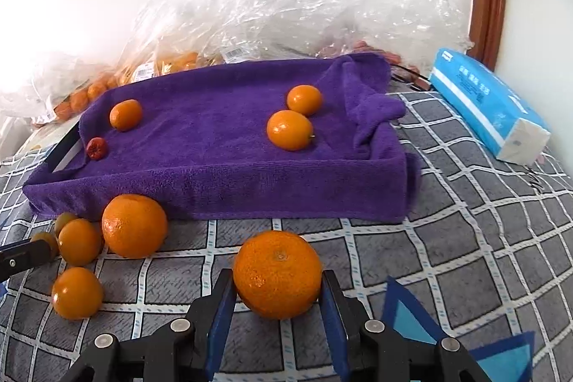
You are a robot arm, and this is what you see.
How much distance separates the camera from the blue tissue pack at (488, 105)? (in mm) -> Somewhere near 179 millimetres.
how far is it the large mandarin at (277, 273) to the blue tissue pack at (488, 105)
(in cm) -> About 26.0 centimetres apart.
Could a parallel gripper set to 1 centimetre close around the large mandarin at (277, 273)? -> No.
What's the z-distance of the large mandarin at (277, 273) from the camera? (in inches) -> Somewhere near 3.9 inches.
